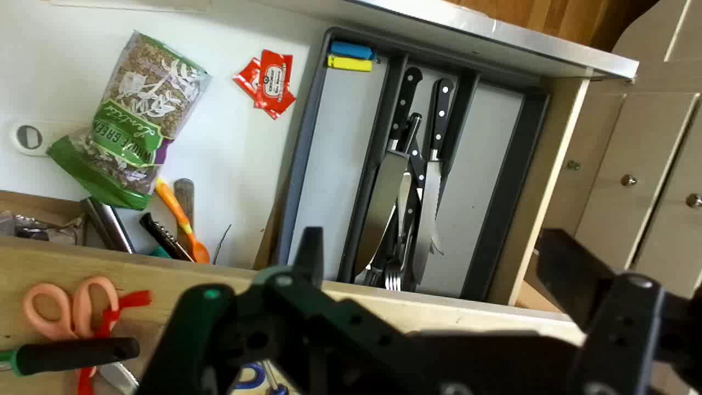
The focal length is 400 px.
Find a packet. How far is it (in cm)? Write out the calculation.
Location: (132, 123)
Edges: (87, 190), (185, 58)
Size in pixels = sqrt((185 - 87)**2 + (190 - 58)**2) = 164 px
Physical size ~ 22.0 cm
Distance from the camera = focal length * physical size / size in pixels = 400 * 22.0 / 164 = 53.7 cm
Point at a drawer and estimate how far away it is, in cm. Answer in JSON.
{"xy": [241, 170], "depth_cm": 57.7}
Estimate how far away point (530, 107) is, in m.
0.61
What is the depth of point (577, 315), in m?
0.13
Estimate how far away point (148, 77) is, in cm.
48.1
